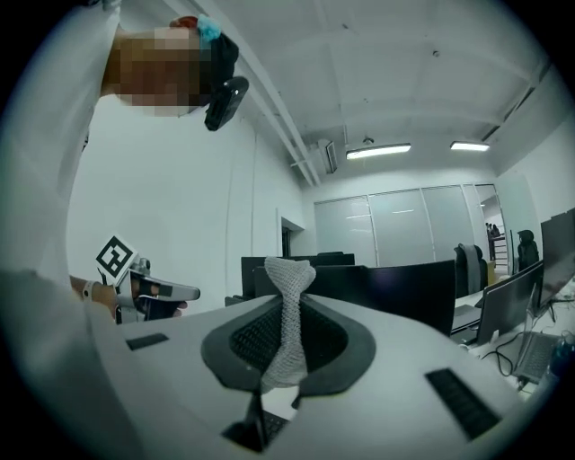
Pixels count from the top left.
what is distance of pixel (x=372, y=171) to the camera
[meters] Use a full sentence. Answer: From the lens, pixel (x=372, y=171) is about 2.64 metres away.
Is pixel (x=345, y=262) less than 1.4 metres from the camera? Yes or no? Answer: Yes
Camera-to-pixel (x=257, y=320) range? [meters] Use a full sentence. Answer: The estimated depth of pixel (x=257, y=320) from the camera is 0.07 metres.
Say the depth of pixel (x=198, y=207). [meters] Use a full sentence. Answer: From the lens, pixel (x=198, y=207) is about 0.81 metres away.
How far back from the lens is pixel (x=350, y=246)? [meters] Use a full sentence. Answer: Pixel (x=350, y=246) sits 2.60 metres from the camera.
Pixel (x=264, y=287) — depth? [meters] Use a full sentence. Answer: Measured from the camera, pixel (x=264, y=287) is 0.40 metres away.
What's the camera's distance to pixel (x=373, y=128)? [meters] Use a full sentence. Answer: Relative to the camera, pixel (x=373, y=128) sits at a depth of 2.22 metres.
